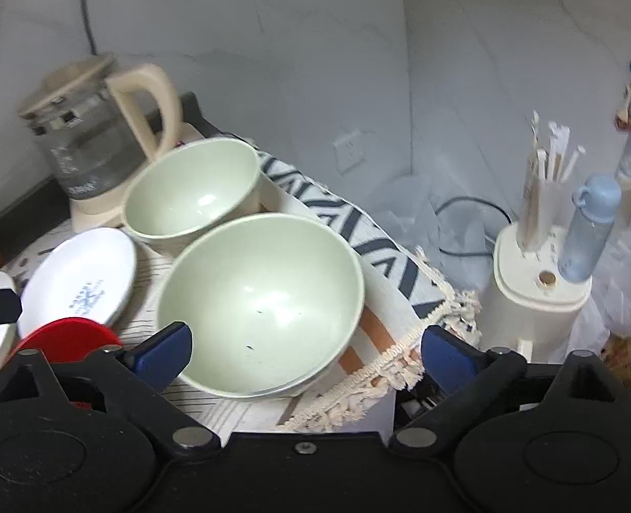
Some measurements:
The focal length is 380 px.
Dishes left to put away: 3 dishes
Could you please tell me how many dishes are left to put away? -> There are 3 dishes left to put away.
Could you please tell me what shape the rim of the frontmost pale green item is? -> Its rim is round.
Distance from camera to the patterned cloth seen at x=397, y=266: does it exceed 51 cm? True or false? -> False.
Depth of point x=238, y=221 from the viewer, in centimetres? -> 31
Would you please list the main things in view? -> Bowls, kettle, plate, patterned cloth, blue-capped bottle, wall outlet
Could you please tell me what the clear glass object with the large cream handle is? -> A glass kettle
